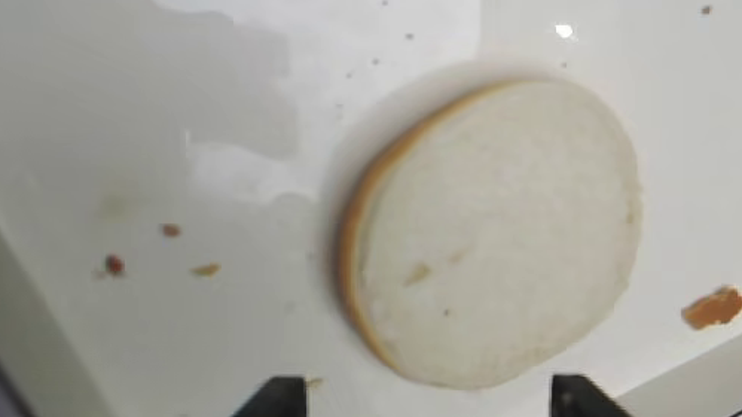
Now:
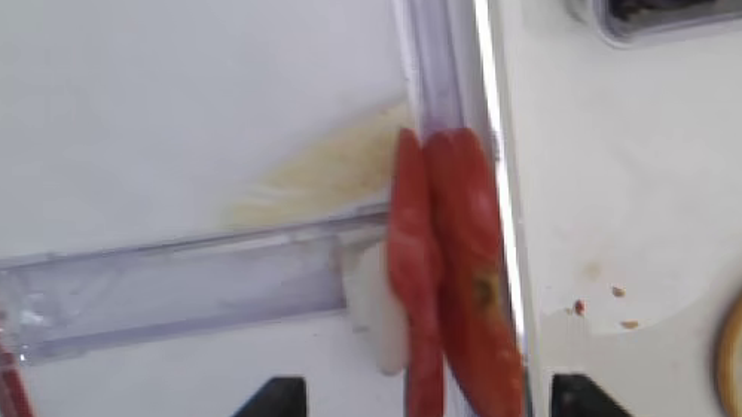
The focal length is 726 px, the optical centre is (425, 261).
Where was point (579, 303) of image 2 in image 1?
[112, 259]
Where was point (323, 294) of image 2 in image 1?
out of view
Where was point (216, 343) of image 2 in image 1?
out of view
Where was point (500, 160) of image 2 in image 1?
out of view
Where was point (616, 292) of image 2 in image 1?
[168, 231]
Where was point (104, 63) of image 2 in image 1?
out of view
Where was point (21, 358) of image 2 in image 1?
out of view
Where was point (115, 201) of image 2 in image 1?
out of view
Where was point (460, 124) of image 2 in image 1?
out of view
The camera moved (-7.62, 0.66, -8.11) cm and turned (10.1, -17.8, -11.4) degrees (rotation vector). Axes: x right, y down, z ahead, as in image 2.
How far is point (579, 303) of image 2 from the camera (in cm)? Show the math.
In image 1: (112, 259)
Lens distortion: small
With the camera's turn undone = (112, 259) rotated by (-10.1, 17.8, 11.4) degrees = (346, 347)
Shift in x = 346 − 579 = -233 px
Pixels from centre = 346 − 425 = -79 px
Depth = (focal length × move right − pixels from centre × move ahead) / shift = (726 × (-7.62) − (-79) × (-8.11)) / (-233) = (-5532.12 − 640.69) / (-233) = -6172.81 / (-233) = 26.5 cm
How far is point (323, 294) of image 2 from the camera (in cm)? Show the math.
In image 1: out of view, so can't triangulate
Estimated depth ≈ 26.1 cm
